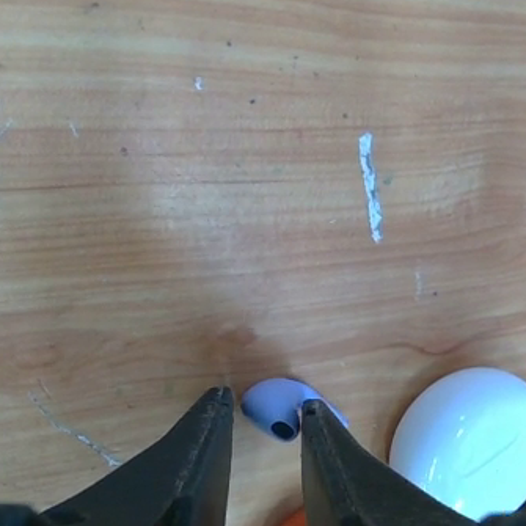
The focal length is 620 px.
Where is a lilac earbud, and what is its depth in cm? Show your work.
Position in the image: (273, 402)
Edge pixels: (273, 436), (313, 389)
Size in pixels = √((313 − 273)² + (436 − 389)²) = 62 px
Real size ≈ 1.6 cm
Depth = focal length × real size / size in pixels = 620 × 1.6 / 62 = 16.0 cm
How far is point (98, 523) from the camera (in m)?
0.07
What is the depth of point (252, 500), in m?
0.17
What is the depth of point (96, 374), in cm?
13.7
